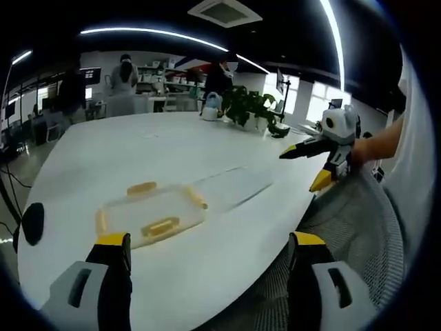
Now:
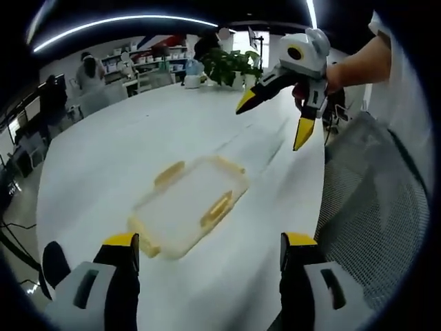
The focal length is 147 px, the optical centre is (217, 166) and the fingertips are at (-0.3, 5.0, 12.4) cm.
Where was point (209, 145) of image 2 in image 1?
[193, 175]
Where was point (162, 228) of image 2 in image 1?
[118, 227]
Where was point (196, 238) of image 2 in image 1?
[138, 244]
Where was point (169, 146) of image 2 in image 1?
[160, 165]
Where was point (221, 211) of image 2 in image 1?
[163, 231]
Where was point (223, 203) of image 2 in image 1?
[165, 225]
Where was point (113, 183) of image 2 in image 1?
[101, 181]
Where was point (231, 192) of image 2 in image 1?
[178, 219]
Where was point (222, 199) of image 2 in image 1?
[165, 221]
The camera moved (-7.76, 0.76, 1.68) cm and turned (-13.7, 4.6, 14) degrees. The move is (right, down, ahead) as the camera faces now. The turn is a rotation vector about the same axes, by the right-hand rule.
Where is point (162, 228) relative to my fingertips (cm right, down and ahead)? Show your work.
Match in image 1: (118, 227)
Lens distortion: too large to triangulate
Depth by eye: about 17.7 cm
Right of the camera: about -7.5 cm
Down from the camera: about 8.4 cm
Offset = (right, down, depth) - fingertips = (-7.5, 8.4, 17.7) - (-0.3, 5.0, 12.4) = (-7.2, 3.4, 5.3) cm
Would closing now pinch that exact spot? no
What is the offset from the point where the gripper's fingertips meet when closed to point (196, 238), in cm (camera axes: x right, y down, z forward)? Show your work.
Match in image 1: (138, 244)
Lens distortion: too large to triangulate
Depth by eye: about 16.8 cm
Right of the camera: about -2.7 cm
Down from the camera: about 9.1 cm
Offset = (right, down, depth) - fingertips = (-2.7, 9.1, 16.8) - (-0.3, 5.0, 12.4) = (-2.4, 4.1, 4.4) cm
Would closing now pinch that exact spot? no
